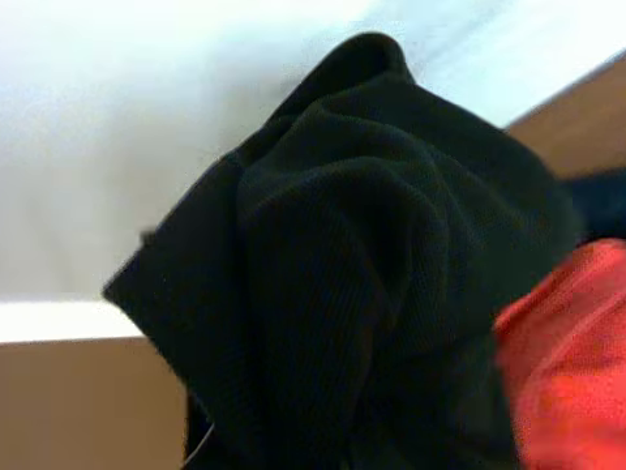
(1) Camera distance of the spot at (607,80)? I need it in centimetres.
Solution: 28.0
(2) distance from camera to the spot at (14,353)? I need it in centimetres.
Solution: 40.8
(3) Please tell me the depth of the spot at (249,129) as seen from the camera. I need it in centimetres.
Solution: 26.5
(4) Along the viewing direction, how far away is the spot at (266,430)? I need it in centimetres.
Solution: 6.9
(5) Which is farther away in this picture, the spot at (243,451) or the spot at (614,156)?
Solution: spot at (614,156)
